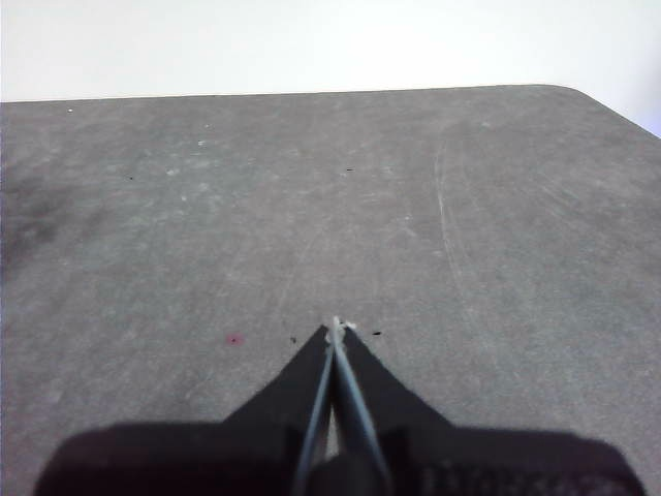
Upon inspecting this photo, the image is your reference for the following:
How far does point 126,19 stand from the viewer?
2.139ft

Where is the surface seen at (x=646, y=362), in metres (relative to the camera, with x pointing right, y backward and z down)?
(0.183, -0.278, 0.069)

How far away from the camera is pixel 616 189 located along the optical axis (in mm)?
459

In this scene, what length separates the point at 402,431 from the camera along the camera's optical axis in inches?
2.43

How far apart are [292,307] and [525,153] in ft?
1.167

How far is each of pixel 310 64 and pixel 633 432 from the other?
627 millimetres

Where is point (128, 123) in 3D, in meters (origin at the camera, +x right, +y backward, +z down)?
(-0.279, -0.623, -0.164)

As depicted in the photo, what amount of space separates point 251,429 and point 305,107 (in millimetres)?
657

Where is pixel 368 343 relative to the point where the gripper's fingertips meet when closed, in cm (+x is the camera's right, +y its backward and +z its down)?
(1.7, -16.8, 3.1)

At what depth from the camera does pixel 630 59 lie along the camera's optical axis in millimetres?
730

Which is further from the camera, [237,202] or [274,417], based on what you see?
[237,202]

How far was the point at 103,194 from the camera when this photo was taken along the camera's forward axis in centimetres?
45.5

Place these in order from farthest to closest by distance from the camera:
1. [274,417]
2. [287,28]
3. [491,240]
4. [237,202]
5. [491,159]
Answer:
1. [287,28]
2. [491,159]
3. [237,202]
4. [491,240]
5. [274,417]

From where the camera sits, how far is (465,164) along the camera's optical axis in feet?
1.671

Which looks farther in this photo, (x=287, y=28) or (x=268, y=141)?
(x=287, y=28)

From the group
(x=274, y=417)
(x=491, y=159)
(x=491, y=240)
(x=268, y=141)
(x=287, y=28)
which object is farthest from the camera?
(x=287, y=28)

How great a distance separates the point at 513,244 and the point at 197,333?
0.254 m

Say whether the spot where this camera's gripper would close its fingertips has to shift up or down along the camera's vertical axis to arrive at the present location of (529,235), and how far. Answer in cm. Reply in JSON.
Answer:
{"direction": "up", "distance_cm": 3.9}

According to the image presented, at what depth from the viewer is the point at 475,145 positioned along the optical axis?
554mm

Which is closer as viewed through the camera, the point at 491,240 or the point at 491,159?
the point at 491,240

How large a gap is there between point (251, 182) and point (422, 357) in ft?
0.905

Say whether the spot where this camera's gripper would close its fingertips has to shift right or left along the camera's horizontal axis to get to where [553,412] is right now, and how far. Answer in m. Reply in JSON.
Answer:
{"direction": "right", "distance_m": 0.113}

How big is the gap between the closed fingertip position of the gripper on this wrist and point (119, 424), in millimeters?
179

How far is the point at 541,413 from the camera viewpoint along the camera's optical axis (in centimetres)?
24.9

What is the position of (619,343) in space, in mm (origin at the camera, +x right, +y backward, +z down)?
(174, -290, 60)

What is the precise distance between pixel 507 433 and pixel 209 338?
0.856 ft

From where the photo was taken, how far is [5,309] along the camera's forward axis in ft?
1.041
